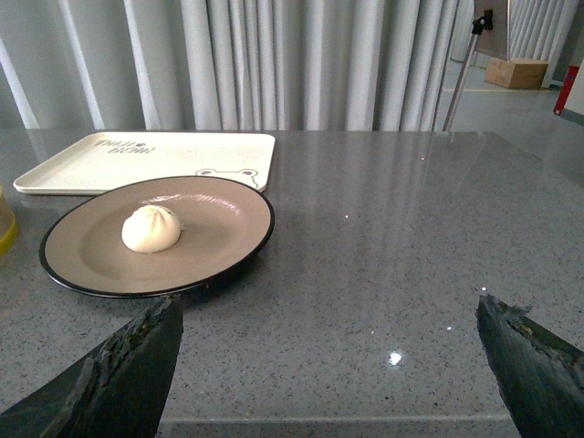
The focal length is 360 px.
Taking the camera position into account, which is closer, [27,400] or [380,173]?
[27,400]

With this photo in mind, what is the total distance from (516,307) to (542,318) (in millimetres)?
21

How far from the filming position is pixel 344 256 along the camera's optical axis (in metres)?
0.400

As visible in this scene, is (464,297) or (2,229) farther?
(2,229)

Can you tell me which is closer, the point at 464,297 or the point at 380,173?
the point at 464,297

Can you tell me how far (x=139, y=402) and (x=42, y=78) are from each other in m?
0.932

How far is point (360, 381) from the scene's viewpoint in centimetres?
26.2

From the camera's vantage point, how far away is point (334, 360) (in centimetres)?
27.8

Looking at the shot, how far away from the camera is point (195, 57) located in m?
0.737

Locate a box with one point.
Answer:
[516, 72]

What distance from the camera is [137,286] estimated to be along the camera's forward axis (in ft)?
0.973

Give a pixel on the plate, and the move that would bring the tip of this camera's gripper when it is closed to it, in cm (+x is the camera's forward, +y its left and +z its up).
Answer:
(220,229), offset (30.6, 8.8, 1.6)

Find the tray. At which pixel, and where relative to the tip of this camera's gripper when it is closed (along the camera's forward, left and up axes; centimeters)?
(147,155), offset (56.4, 27.4, 14.7)

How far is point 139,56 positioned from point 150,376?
79.7cm

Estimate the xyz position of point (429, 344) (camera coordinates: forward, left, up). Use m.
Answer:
(0.293, -0.111, -0.098)

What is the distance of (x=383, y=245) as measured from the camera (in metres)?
0.421

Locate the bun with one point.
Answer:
[152, 229]

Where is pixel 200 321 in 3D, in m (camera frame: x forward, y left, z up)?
(0.314, 0.080, -0.085)

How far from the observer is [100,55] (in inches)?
29.35

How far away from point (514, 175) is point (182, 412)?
2.018 feet

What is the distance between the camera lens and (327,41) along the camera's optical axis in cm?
72.2
